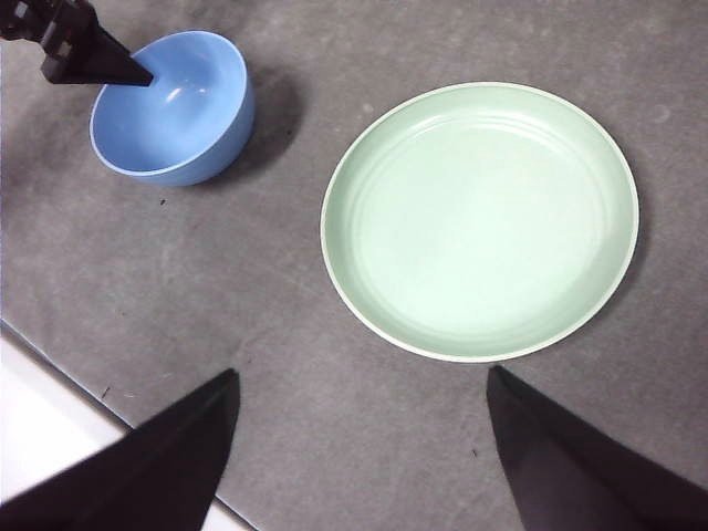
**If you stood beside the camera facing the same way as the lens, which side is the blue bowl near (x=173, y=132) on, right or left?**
left

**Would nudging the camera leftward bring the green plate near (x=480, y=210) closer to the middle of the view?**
no

